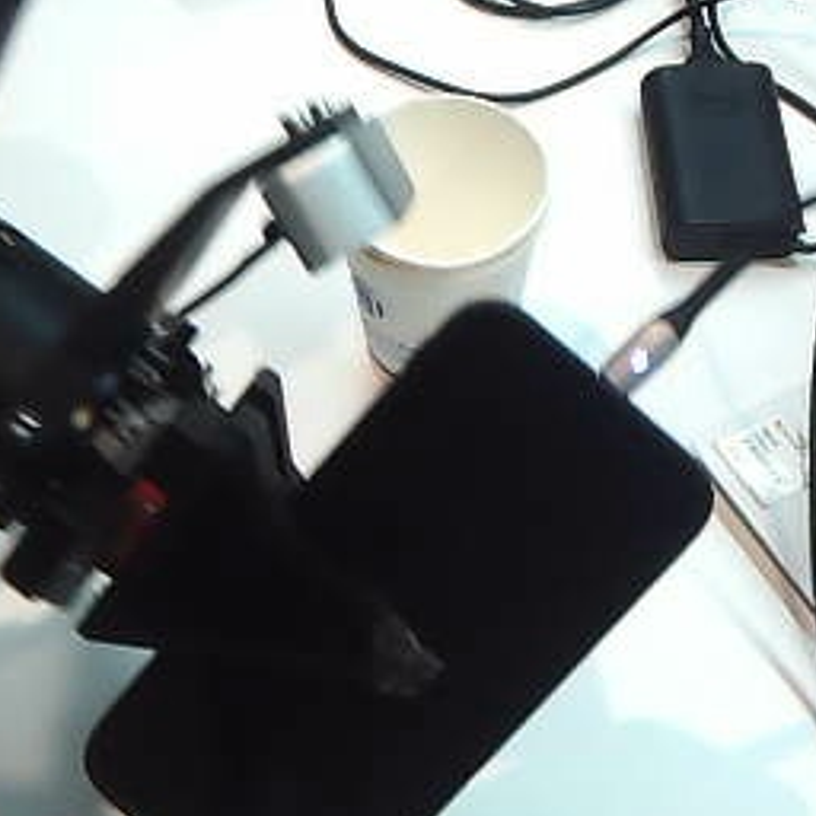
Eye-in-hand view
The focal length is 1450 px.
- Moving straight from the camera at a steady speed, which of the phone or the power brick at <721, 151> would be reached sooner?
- The phone
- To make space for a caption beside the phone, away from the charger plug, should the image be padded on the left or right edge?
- Left
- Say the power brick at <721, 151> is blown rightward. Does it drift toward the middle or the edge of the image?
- The edge
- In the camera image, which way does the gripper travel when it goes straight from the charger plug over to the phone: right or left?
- Left
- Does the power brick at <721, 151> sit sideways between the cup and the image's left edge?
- No
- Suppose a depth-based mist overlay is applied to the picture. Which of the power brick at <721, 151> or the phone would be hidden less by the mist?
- The phone
